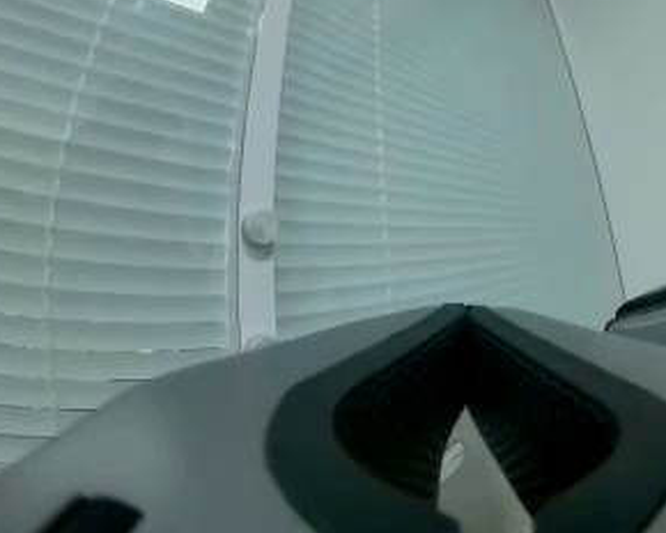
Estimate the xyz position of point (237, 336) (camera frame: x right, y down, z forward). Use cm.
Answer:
(-8.3, 6.2, 33.1)

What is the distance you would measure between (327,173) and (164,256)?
181 mm

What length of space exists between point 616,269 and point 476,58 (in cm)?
76.5

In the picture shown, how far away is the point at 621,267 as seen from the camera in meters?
0.82

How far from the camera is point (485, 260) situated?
1.672ft

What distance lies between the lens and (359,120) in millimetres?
408

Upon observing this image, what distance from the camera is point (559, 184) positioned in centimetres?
67.6

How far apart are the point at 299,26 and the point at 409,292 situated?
352 millimetres

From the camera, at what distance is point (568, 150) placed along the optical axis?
2.396 ft

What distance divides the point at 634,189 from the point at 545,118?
16.55 inches

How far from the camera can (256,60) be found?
33.1 centimetres

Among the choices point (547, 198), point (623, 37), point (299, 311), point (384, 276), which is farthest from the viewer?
point (623, 37)

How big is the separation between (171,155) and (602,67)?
1281 millimetres

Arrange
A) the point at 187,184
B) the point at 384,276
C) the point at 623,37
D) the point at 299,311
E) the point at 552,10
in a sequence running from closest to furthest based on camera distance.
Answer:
the point at 187,184 → the point at 299,311 → the point at 384,276 → the point at 623,37 → the point at 552,10

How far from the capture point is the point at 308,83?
0.37 meters

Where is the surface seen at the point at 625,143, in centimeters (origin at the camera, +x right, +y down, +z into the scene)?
(89.2, -33.0, 76.8)

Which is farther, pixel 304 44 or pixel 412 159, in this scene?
pixel 412 159

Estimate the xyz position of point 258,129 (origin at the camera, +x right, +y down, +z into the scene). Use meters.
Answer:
(-0.077, -0.126, 0.331)

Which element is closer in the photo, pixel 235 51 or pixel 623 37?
pixel 235 51

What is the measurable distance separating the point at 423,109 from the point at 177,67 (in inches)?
13.11

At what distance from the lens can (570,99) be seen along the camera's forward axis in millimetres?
800

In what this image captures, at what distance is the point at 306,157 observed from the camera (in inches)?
14.62

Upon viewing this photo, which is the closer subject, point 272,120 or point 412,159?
point 272,120
